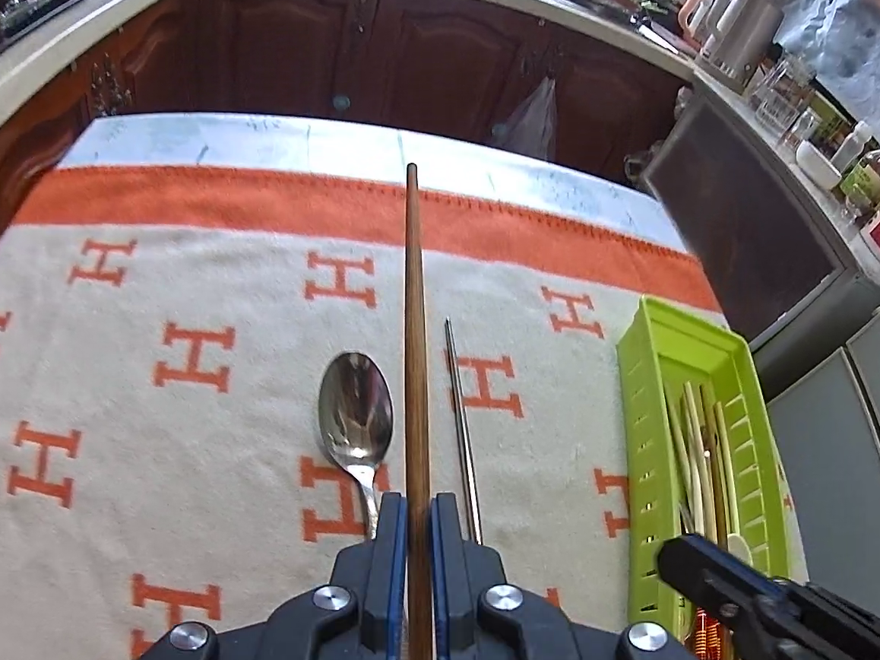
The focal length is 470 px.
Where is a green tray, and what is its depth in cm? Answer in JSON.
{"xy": [670, 348], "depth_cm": 33.7}
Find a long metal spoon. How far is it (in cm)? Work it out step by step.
Pixel: (354, 396)
Edges: (322, 445), (389, 445)
Size in pixels = 389 - 322 = 67 px
Real size ≈ 3.5 cm
Depth = focal length × real size / size in pixels = 470 × 3.5 / 67 = 24.6 cm
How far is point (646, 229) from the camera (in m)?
0.454
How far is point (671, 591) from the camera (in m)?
0.198
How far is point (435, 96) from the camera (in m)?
0.884
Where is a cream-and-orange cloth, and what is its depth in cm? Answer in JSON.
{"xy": [118, 471], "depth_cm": 20.5}
